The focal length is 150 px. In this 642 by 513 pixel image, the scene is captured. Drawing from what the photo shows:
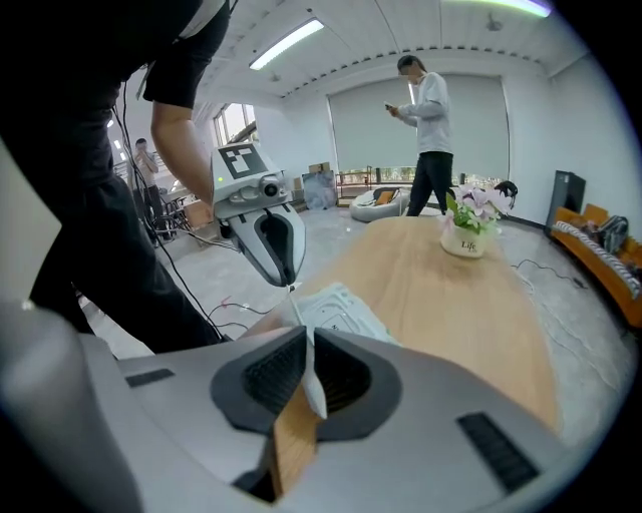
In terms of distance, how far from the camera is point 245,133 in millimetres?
4181

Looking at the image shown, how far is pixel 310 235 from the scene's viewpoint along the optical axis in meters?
2.061

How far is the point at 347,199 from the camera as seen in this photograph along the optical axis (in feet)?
10.534

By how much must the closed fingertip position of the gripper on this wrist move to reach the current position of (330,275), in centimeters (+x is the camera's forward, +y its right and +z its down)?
(25.6, 4.9, -0.3)

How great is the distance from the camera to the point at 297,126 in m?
3.035

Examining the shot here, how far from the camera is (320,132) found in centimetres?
288.0

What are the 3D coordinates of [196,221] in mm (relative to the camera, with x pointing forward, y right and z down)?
(2316, -2131, -598)

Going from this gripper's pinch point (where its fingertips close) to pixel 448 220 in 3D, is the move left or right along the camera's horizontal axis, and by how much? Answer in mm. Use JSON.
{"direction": "right", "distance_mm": 339}

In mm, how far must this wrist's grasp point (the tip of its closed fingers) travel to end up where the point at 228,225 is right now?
156

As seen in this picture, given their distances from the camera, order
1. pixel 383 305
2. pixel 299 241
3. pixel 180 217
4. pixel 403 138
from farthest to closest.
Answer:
1. pixel 180 217
2. pixel 403 138
3. pixel 383 305
4. pixel 299 241

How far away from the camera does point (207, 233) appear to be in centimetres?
235.4

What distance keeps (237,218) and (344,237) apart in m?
1.709

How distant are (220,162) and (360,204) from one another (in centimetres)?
239.3

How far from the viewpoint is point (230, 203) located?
17.5cm

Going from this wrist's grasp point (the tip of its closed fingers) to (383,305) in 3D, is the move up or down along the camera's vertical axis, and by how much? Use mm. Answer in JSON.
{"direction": "down", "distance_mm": 40}

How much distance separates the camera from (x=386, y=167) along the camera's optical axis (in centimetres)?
264.1

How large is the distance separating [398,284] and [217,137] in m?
7.810

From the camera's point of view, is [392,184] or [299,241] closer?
[299,241]

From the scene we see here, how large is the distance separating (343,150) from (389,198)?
1.750 metres

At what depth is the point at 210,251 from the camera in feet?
6.583

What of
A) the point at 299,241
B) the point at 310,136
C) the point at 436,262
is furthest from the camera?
the point at 310,136

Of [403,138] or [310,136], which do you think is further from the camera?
[310,136]

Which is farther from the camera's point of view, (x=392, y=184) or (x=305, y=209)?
(x=305, y=209)

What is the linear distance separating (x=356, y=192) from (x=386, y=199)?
3.971 feet

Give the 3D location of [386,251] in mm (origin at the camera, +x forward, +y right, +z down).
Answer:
(409, 212, -8)

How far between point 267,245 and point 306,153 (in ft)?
13.233

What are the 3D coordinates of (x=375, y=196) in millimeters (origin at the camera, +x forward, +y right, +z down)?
(2312, 1042, -964)
